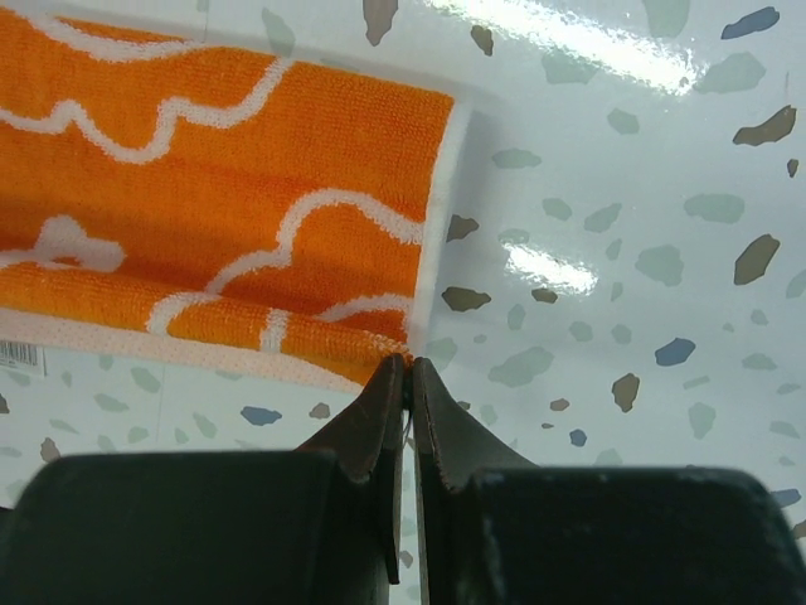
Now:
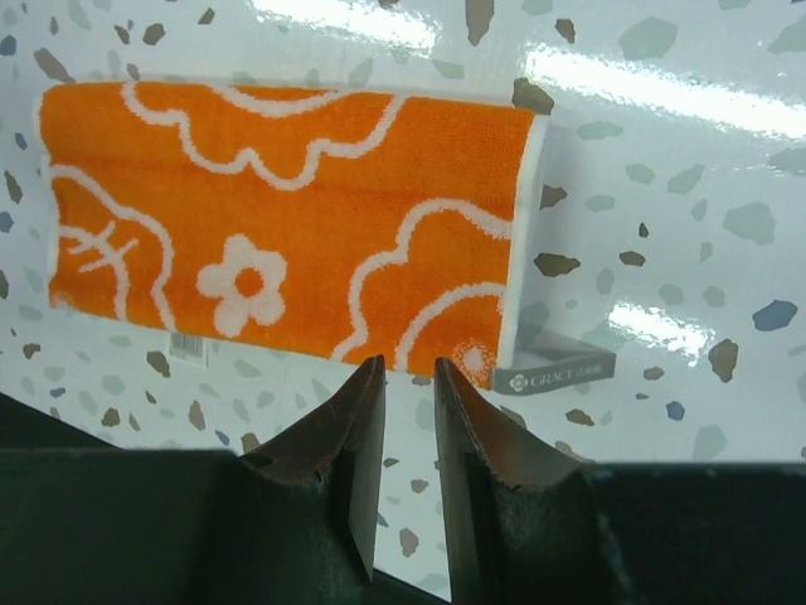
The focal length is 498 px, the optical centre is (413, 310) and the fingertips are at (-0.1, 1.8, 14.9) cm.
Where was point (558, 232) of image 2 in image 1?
[468, 265]
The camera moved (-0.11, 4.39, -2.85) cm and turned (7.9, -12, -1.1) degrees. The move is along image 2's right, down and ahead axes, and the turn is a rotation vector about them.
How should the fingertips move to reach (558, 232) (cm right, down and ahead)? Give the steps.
Match in image 1: (468, 265)
Lens distortion: small
Corrected for the turn = (468, 265) rotated by (-7.9, 12, 1.1) degrees = (578, 336)
Shift in y = 336 − 232 = 104 px
Pixels from centre = 336 − 310 = 26 px
Depth = (focal length × move down − pixels from centre × move ahead) / shift = (498 × 4.39 − 26 × (-2.85)) / 104 = (2186.22 − (-74.1)) / 104 = 2260.32 / 104 = 21.7 cm
Right of the camera = (x − centre x) × depth / focal length = (558 − 413) × 21.7 / 498 = 6.3 cm
Down from the camera = (y − centre y) × depth / focal length = (232 − 310) × 21.7 / 498 = -3.4 cm
From the fingertips = (right, down, depth) − fingertips = (6.3, -3.4, 21.7) − (-0.1, 1.8, 14.9) = (6.4, -5.2, 6.8) cm
Between the fingers? no
